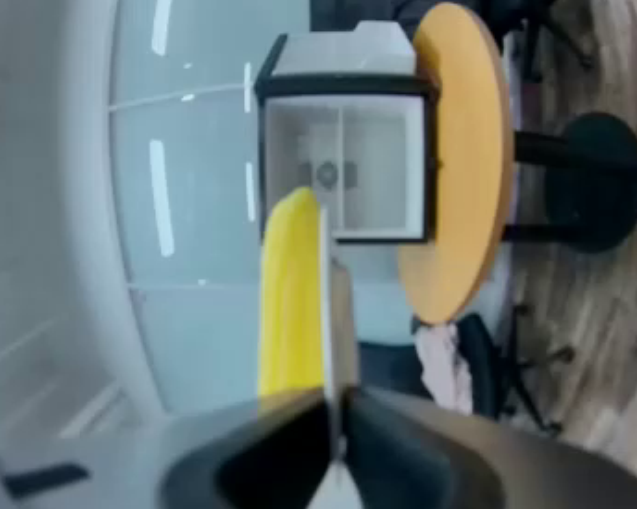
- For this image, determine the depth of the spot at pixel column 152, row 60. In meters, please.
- 1.229 m
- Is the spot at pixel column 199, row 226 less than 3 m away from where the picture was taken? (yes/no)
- yes
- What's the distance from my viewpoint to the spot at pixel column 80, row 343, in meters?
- 1.725 m
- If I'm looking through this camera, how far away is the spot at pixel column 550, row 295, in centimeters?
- 102.5 cm
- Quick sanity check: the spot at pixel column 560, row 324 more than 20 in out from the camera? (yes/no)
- yes
